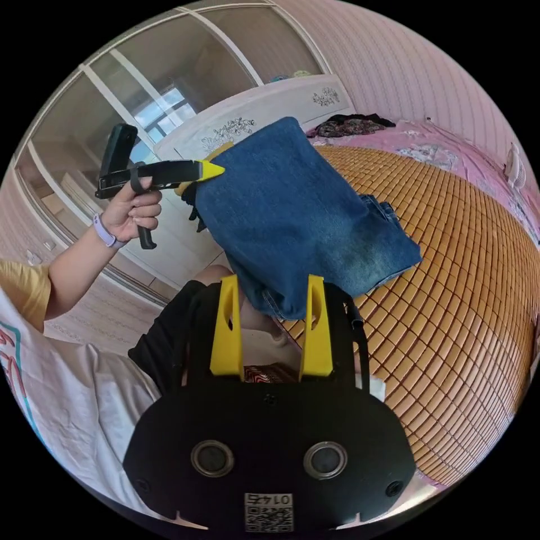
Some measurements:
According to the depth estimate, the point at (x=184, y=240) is 110.4 cm from the camera.
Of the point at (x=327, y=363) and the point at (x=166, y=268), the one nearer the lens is the point at (x=327, y=363).
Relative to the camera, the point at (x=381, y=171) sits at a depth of 38.3 cm.
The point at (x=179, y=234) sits 105.5 cm from the camera.
